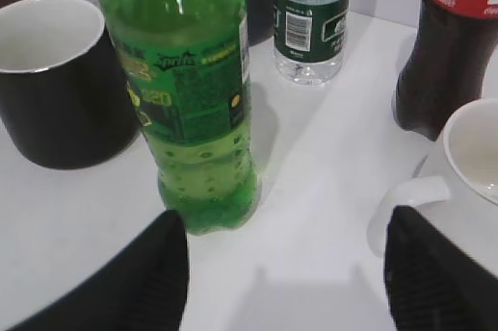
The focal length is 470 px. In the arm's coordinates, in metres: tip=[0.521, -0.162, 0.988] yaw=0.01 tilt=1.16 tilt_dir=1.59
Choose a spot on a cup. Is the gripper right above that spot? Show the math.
Cup: at (55, 82)
Spot straight below the gripper: below the image
Error right in the image ≈ -0.131 m
Error up in the image ≈ 0.151 m
Image right, in the arm's axes = (cos(yaw), sin(yaw)) = (cos(0.01), sin(0.01)) = (1.000, 0.010)
Image up, in the arm's axes = (-sin(yaw), cos(yaw)) = (-0.010, 1.000)
Move = error right · image right + error up · image up = -0.131 · (1.000, 0.010) + 0.151 · (-0.010, 1.000) = (-0.133, 0.150) m
New position = tip + move = (0.521, -0.162) + (-0.133, 0.150) = (0.388, -0.012) m
Distance to move = √((-0.133)² + 0.150²) = 0.200 m
Lined up (within 0.02 m)? 0.200 ≥ 0.02, so no
